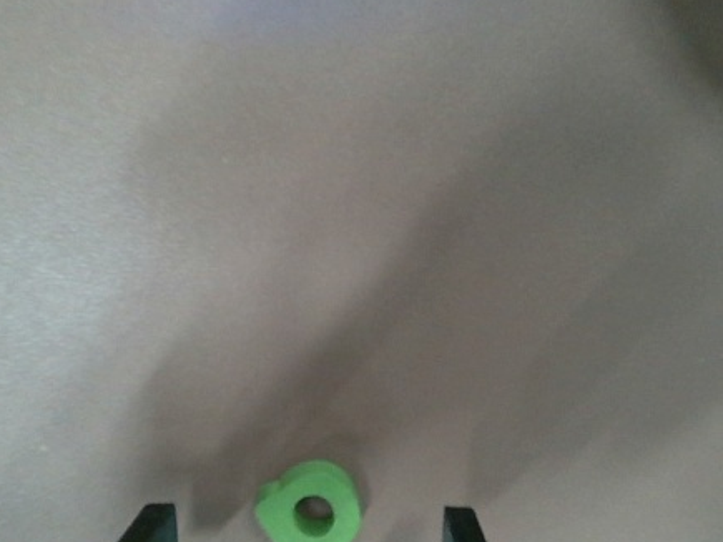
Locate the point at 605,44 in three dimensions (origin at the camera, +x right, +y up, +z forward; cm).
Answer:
(6.1, 5.6, 16.3)

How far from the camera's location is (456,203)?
16.4 cm

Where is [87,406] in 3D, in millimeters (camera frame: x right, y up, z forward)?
(-69, -34, 159)

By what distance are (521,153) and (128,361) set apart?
0.111 m

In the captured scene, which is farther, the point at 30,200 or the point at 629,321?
the point at 629,321

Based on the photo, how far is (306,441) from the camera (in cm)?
16.7

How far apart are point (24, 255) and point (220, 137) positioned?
0.055 meters

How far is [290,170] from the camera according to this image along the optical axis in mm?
158

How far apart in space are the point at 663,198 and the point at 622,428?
6.4cm

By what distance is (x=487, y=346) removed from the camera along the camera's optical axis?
0.556 ft

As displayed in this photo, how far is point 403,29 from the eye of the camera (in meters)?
0.157

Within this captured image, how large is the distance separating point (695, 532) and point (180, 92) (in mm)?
187

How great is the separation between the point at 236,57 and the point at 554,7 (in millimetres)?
78

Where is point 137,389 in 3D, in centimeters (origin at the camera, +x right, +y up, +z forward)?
(-5.7, -3.0, 16.0)

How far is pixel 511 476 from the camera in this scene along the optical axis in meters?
0.175

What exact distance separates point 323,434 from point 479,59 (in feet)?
0.337

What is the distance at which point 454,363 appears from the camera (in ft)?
0.555

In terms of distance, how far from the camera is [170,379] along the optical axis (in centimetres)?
16.1

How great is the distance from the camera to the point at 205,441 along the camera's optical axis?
0.164m
